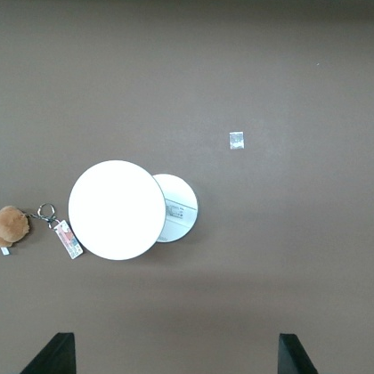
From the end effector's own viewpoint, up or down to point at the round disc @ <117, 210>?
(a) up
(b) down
(a) up

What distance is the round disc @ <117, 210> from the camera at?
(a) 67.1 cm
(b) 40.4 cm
(b) 40.4 cm

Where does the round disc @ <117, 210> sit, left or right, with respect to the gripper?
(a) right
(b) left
(b) left

